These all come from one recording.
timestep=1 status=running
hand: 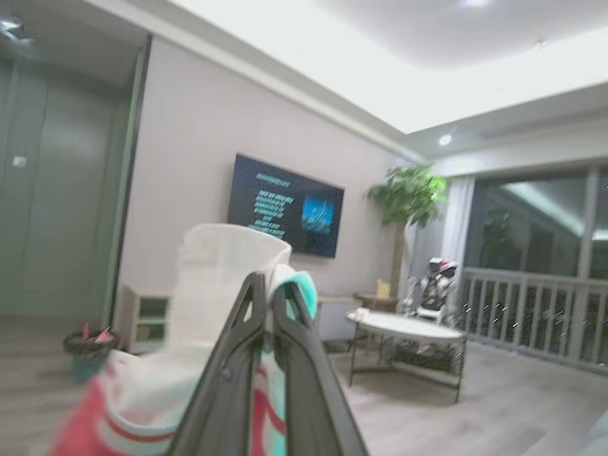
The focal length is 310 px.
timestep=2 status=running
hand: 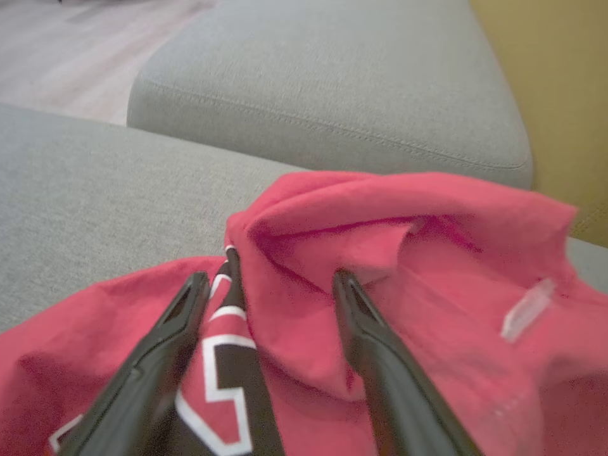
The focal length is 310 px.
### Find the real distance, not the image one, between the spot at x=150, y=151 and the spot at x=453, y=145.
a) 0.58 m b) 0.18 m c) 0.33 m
c)

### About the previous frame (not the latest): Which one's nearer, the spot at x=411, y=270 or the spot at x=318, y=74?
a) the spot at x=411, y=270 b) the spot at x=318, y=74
b)

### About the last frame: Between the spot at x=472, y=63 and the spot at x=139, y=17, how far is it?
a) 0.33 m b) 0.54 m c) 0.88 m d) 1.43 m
d)

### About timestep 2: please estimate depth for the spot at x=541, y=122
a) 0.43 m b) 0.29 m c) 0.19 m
a)

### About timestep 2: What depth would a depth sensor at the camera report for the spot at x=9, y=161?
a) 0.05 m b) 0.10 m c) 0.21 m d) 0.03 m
c)

